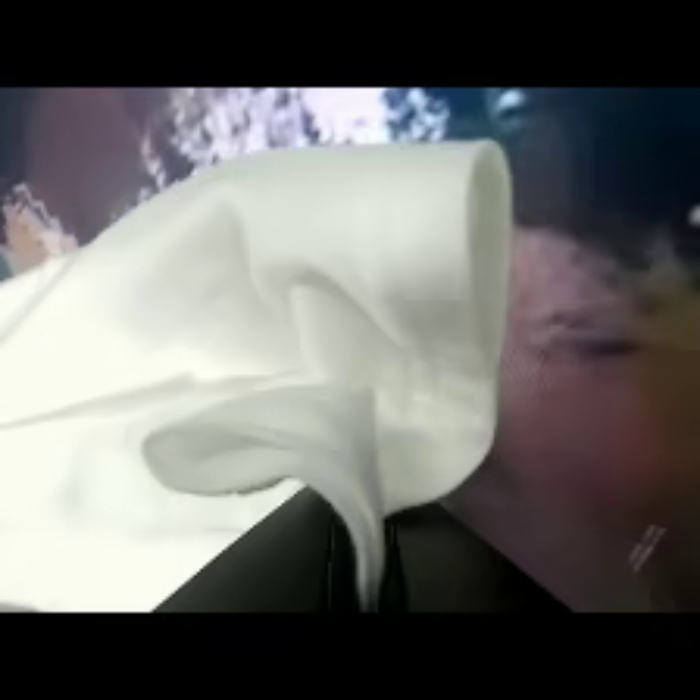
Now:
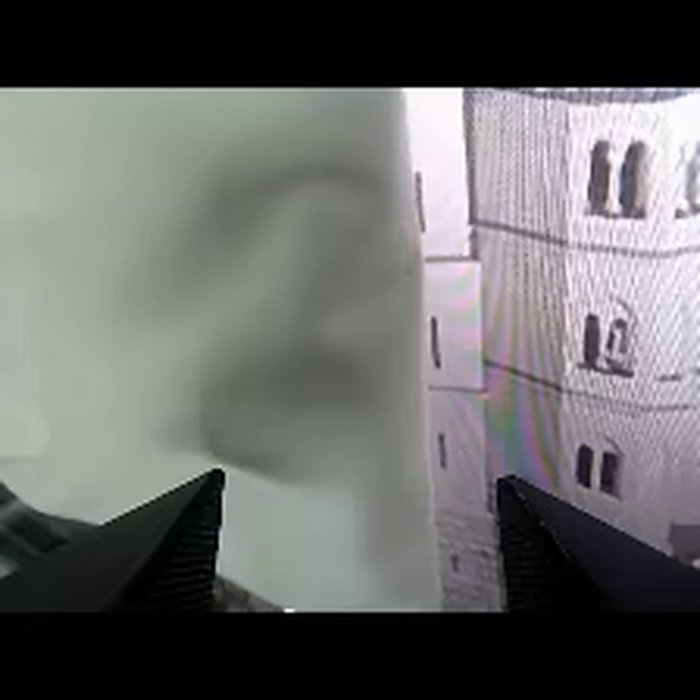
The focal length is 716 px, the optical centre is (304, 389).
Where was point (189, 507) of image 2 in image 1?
on the gripper
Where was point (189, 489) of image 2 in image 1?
on the gripper
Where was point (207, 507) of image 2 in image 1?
on the gripper
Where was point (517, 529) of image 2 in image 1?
on the gripper
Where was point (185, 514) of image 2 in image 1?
on the gripper
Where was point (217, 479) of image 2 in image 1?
on the gripper
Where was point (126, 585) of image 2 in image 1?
on the gripper
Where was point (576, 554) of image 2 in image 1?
on the gripper
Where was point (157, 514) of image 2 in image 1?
on the gripper
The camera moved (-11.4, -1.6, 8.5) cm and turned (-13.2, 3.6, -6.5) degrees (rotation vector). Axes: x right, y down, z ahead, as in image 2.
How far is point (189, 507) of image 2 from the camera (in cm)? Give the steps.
Match in image 1: it moves with the camera, so can't triangulate
Depth ≈ 14.1 cm
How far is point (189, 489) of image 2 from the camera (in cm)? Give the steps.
Match in image 1: it moves with the camera, so can't triangulate
Depth ≈ 15.1 cm
